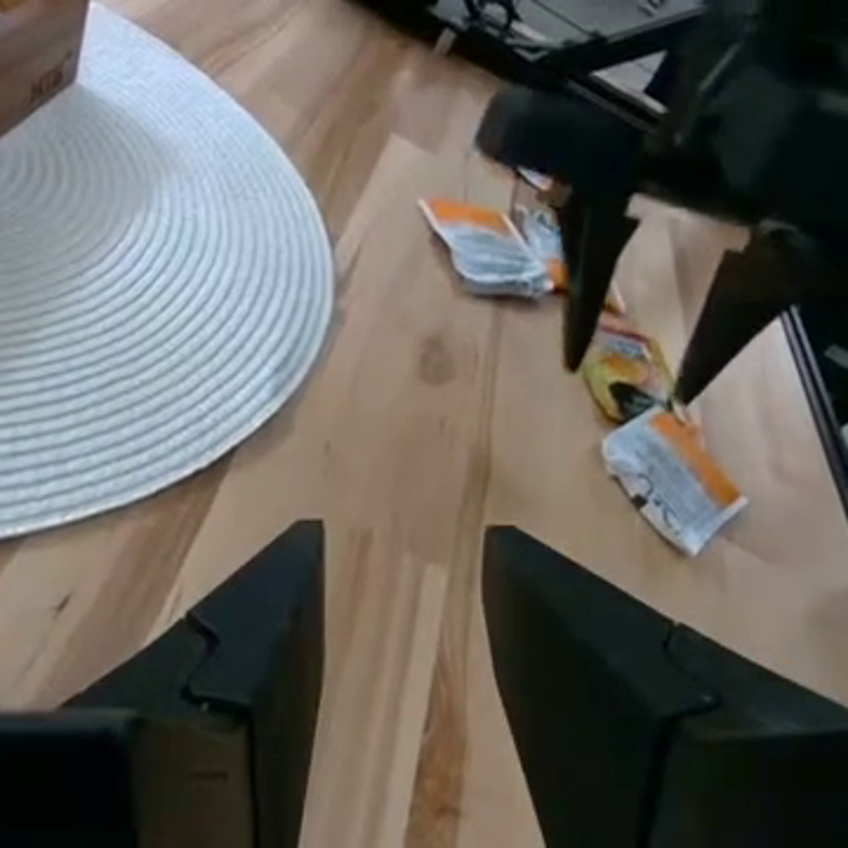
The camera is 8.1 inches above the table.
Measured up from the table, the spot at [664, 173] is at 4.6 inches.
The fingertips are 4.9 inches off the table.
